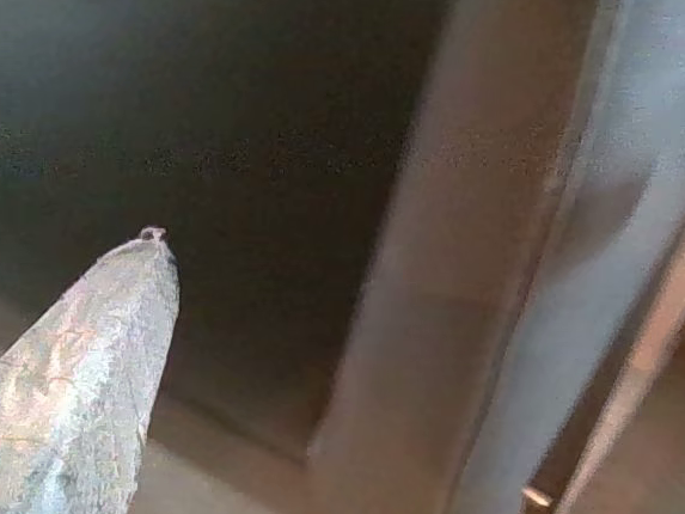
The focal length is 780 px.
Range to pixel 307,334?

11 inches.

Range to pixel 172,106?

15 inches.

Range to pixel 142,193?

13 inches.

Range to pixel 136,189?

13 inches.

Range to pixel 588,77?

5 inches.

